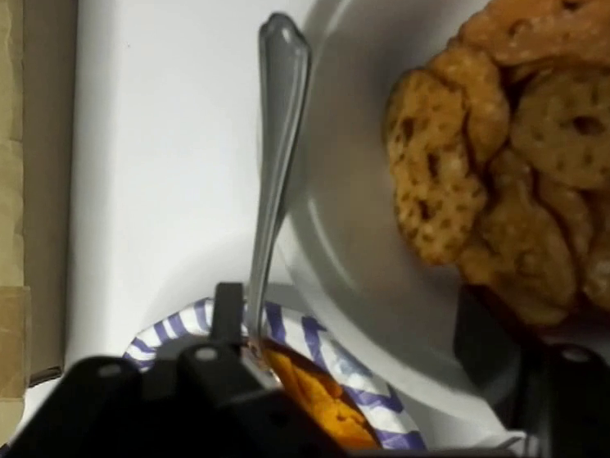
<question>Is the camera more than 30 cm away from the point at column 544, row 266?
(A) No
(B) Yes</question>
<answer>A</answer>
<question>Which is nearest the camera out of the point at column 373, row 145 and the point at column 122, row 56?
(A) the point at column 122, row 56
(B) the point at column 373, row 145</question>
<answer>B</answer>
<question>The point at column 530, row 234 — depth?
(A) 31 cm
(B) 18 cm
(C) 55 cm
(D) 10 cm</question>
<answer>B</answer>
